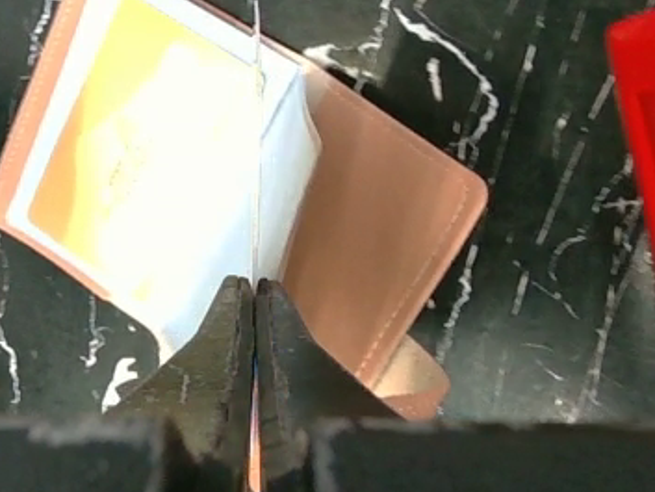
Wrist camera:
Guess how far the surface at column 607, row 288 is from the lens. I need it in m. I'd say 0.194 m.
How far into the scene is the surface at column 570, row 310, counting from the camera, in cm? Looks like 19.8 cm.
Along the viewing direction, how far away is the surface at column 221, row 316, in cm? Maybe 12.0 cm.
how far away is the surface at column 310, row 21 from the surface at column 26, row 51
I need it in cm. It comes to 10.7 cm.
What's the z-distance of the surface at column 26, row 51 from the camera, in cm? That's 24.4 cm.
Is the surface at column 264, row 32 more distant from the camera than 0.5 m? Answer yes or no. No
